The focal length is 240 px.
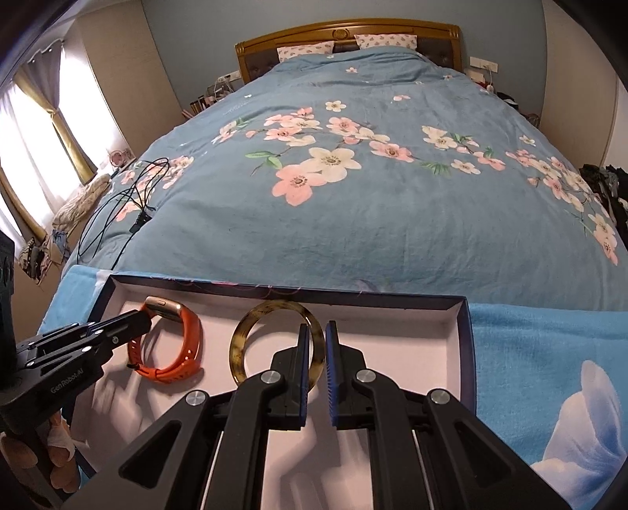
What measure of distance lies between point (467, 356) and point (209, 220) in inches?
14.22

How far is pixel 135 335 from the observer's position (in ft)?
0.439

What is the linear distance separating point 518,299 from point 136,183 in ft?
3.443

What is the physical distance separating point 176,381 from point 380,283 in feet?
0.762

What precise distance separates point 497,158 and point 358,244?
426 millimetres

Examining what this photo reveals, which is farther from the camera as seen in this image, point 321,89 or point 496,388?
point 321,89

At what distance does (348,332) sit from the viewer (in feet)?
0.460

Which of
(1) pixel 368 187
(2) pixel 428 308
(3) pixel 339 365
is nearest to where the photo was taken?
(3) pixel 339 365

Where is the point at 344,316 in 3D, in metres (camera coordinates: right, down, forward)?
(0.017, 0.026, 0.138)

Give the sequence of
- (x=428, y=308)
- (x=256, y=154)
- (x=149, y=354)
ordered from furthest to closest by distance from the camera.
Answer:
(x=256, y=154), (x=149, y=354), (x=428, y=308)

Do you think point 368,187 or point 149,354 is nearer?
point 149,354

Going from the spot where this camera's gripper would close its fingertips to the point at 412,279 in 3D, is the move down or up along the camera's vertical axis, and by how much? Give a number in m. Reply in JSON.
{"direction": "up", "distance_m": 0.027}

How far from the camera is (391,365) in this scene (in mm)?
124

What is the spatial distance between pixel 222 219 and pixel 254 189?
0.218 feet

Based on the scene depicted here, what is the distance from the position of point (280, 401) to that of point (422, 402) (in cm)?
4.6

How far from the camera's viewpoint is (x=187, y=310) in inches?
5.83

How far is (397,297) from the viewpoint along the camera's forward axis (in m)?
0.120

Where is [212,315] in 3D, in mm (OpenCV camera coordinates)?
(-75, 32, 164)

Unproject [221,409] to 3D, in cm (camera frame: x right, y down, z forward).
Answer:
(-3.0, 4.4, 6.4)

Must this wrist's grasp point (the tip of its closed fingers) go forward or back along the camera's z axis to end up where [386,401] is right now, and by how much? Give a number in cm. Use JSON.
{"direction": "back", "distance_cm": 6.7}

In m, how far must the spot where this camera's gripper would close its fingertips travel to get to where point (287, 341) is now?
0.024

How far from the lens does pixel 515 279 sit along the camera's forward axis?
0.221 metres

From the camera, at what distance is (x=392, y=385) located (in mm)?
69

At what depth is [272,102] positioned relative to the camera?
0.619 metres

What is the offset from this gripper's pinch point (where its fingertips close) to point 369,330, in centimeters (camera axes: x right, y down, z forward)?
(3.1, -0.2, 0.9)

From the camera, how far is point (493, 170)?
1.130ft

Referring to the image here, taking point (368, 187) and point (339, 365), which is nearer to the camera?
point (339, 365)
